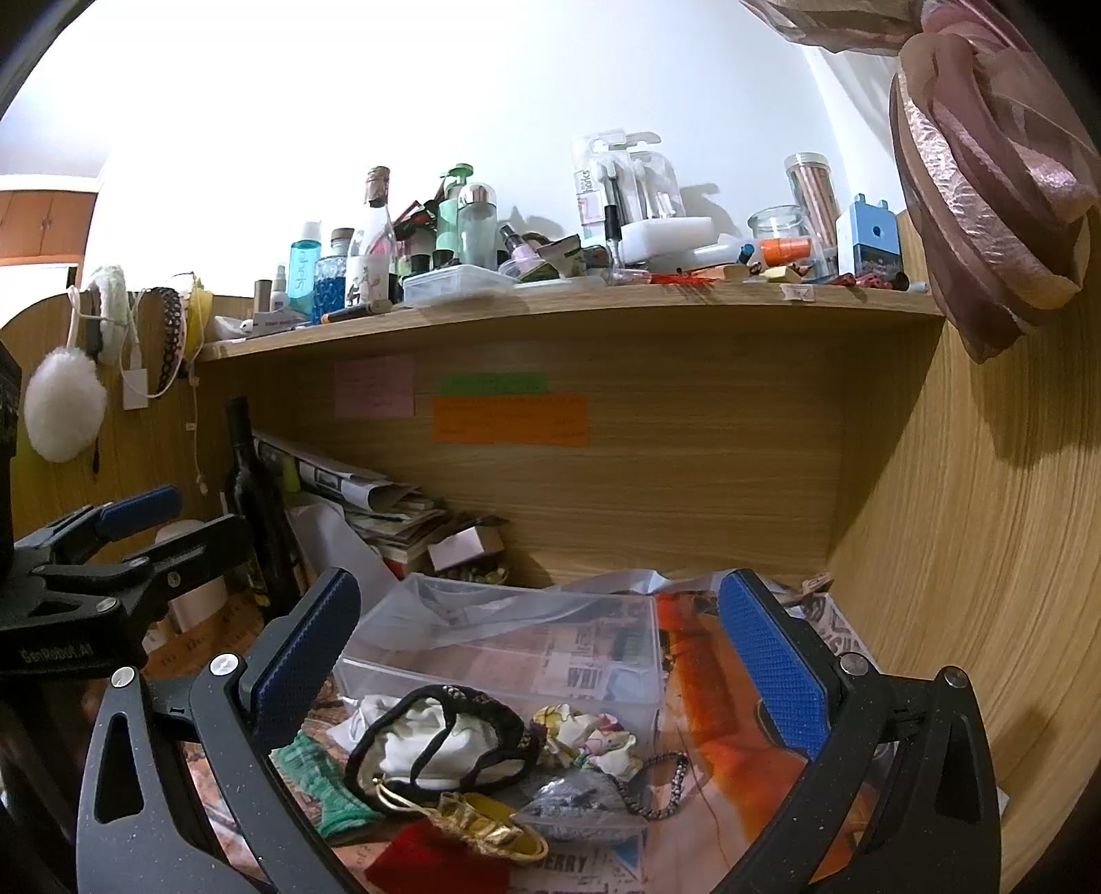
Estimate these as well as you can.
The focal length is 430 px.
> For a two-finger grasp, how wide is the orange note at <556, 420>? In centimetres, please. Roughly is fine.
~6 cm.
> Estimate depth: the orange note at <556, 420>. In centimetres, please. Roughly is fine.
~51 cm.
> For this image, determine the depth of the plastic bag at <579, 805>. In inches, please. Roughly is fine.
~8 in.
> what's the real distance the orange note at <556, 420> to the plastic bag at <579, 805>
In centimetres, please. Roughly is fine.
~41 cm.
